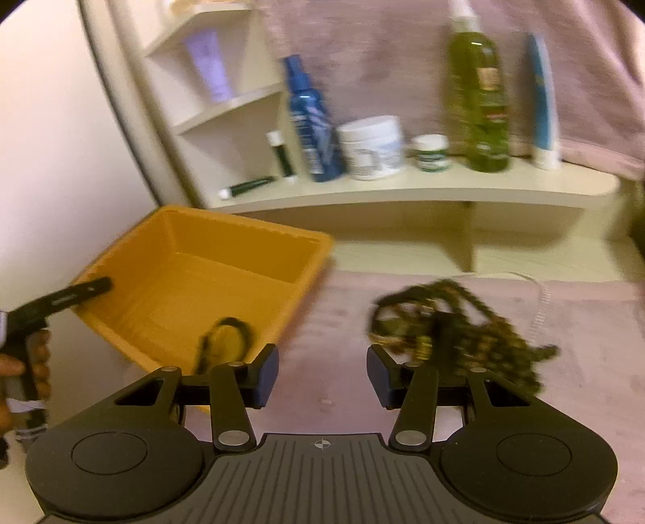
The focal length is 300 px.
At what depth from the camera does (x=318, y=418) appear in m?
0.222

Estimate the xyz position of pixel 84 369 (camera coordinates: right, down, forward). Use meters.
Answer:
(-0.446, 0.173, 0.422)

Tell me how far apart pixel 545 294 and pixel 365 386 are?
0.197 m

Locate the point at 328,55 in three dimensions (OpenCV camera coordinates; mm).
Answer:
(9, -254, 277)

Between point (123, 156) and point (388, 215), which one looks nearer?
point (388, 215)

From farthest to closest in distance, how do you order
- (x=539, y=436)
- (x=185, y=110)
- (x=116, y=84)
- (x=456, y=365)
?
(x=116, y=84) > (x=185, y=110) > (x=456, y=365) > (x=539, y=436)

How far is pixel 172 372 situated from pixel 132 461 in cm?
4.1

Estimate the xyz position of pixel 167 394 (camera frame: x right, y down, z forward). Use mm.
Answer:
(-41, 31, 70)

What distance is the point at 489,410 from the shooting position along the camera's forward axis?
61 mm

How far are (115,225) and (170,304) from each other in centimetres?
26.3

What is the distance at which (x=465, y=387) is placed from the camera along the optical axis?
7.7 cm

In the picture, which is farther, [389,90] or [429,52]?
[389,90]

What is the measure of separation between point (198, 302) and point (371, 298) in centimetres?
21.4

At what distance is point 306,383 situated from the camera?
0.254 m

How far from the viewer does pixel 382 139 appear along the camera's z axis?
0.278m

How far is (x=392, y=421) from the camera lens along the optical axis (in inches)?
7.97

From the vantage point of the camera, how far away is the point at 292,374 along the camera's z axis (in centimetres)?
26.5

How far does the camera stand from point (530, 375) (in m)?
0.165

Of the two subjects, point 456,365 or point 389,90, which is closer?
point 456,365

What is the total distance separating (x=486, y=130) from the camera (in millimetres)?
224

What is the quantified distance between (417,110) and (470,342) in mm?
245

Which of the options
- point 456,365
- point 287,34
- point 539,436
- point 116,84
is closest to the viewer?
point 539,436

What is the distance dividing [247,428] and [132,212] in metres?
0.592
